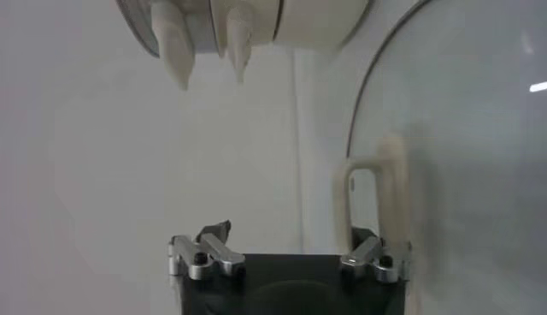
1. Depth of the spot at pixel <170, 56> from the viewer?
approximately 24 cm
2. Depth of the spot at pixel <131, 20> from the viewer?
approximately 24 cm
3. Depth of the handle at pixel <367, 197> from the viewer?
approximately 29 cm
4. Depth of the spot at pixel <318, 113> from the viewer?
approximately 45 cm
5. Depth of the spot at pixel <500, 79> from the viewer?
approximately 14 cm
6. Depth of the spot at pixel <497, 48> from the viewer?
approximately 14 cm
